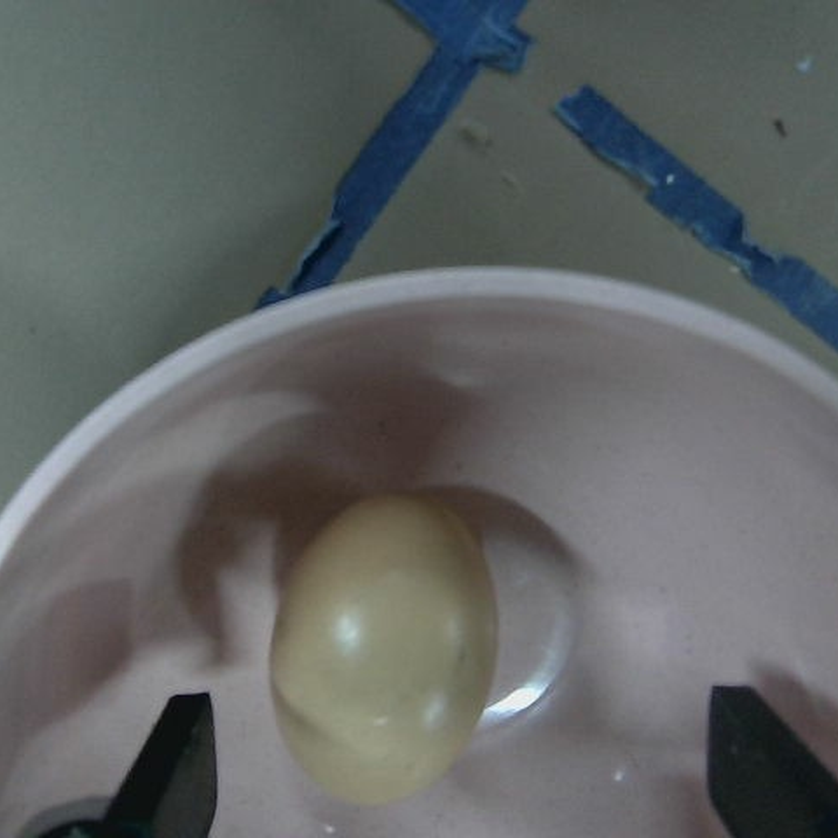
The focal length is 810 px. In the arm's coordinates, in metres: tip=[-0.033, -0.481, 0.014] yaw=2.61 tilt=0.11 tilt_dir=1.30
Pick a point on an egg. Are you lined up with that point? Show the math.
Egg: pixel (384, 620)
Spot straight below the gripper: (454, 711)
Offset right in the image ≈ -0.013 m
Offset up in the image ≈ 0.025 m
Image right, in the arm's axes = (cos(yaw), sin(yaw)) = (cos(2.61), sin(2.61)) = (-0.862, 0.507)
Image up, in the arm's axes = (-sin(yaw), cos(yaw)) = (-0.507, -0.862)
Move = offset right × image right + offset up × image up = -0.013 × (-0.862, 0.507) + 0.025 × (-0.507, -0.862) = (-0.001, -0.028) m
Target = tip + move = (-0.033, -0.481) + (-0.001, -0.028) = (-0.034, -0.509) m
Distance to move = √((-0.001)² + (-0.028)²) = 0.028 m
Lined up (within 0.02 m)? 0.028 ≥ 0.02, so no
